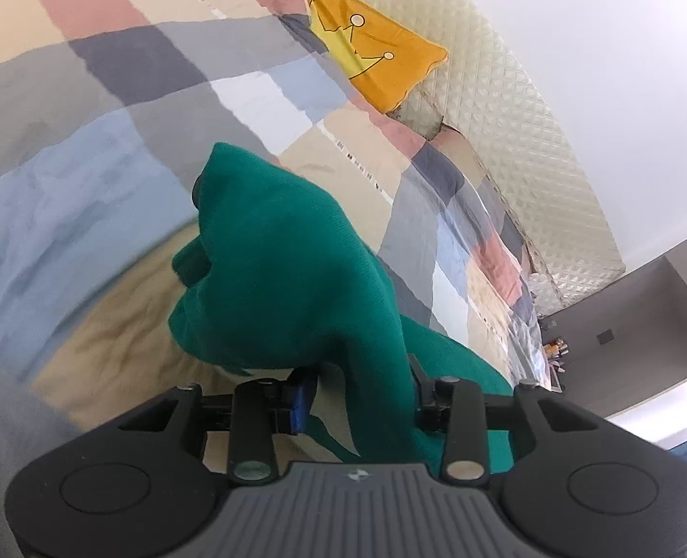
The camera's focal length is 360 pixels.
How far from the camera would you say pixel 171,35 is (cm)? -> 43.7
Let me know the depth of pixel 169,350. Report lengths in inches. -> 10.6
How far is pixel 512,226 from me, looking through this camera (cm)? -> 129.4
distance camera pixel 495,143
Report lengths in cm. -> 120.3
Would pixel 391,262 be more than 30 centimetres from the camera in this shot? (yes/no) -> Yes
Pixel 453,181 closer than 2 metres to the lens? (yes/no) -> Yes
